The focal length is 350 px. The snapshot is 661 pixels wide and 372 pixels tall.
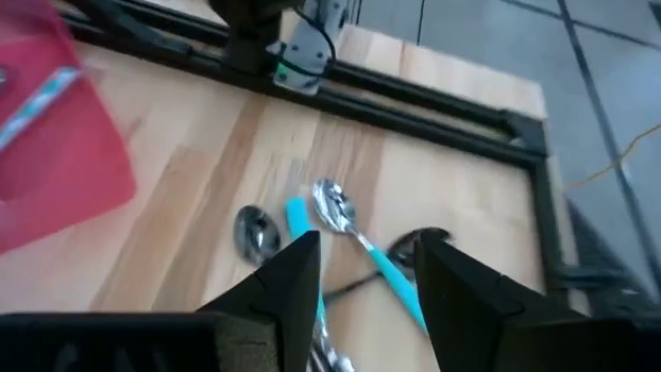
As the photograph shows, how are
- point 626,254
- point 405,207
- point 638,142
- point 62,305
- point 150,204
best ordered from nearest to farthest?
point 62,305
point 150,204
point 405,207
point 626,254
point 638,142

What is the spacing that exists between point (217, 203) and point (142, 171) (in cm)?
8.0

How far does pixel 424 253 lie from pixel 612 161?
217.7 centimetres

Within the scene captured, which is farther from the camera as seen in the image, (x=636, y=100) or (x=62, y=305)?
(x=636, y=100)

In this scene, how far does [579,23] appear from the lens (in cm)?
241.4

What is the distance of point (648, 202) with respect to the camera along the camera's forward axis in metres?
1.627

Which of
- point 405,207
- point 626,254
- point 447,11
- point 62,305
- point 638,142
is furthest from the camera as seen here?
point 447,11

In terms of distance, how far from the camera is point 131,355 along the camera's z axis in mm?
35

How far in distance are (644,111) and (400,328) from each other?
2557mm

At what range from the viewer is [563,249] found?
364mm

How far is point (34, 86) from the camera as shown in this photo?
0.355m

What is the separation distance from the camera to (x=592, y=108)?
1925 millimetres

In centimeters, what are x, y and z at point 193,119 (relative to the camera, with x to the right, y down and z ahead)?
(-14.9, -7.3, 37.8)

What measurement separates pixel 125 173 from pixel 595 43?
3.000m

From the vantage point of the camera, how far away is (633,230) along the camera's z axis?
152.0 cm

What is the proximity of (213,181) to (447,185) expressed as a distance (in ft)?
0.854

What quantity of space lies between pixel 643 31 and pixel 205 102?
135.23 inches

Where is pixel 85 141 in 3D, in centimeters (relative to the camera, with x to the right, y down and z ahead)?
(-23.7, -4.3, 33.3)

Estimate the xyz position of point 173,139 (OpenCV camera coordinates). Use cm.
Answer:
(-16.3, -4.8, 36.1)

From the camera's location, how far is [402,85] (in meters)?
0.446

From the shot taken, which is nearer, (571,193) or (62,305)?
(62,305)

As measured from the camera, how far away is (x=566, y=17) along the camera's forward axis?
7.972 ft

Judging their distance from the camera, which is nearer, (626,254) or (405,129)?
(405,129)
